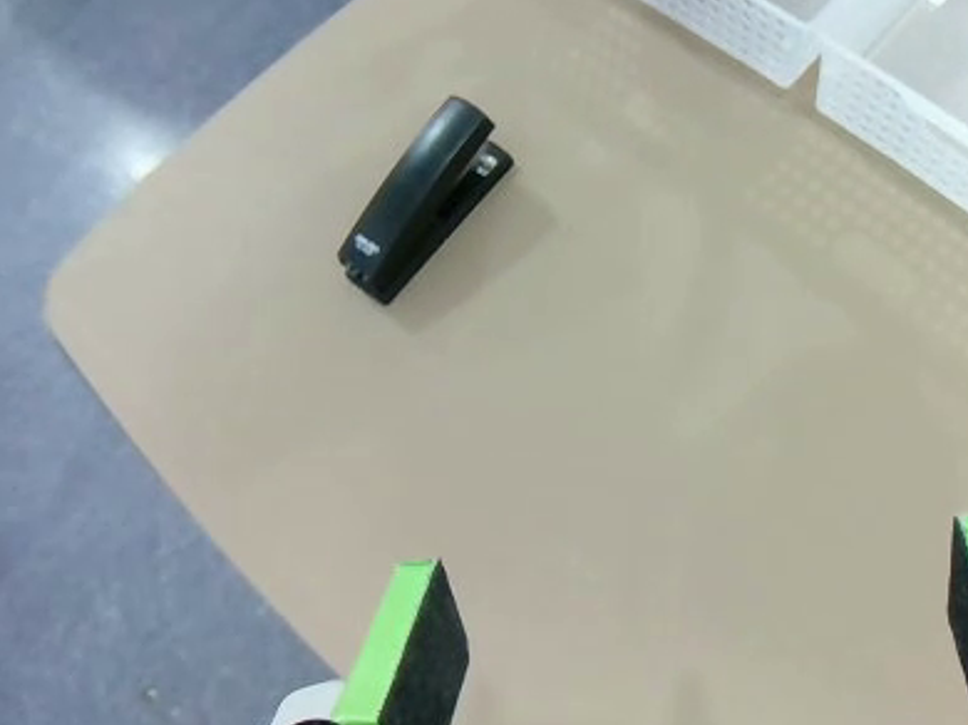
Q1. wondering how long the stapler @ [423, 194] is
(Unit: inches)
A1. Roughly 4.7 in.

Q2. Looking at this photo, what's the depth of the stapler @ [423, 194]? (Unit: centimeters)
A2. The depth is 48.1 cm.

